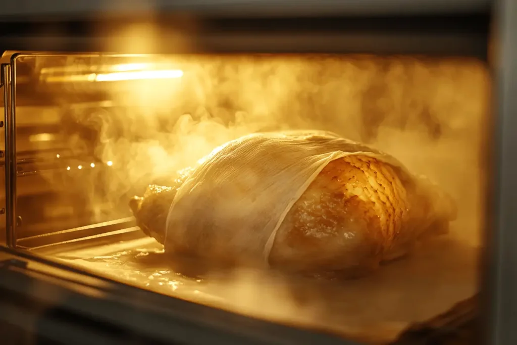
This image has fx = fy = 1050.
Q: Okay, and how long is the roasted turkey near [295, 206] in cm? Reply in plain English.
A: It's 36.0 centimeters long.
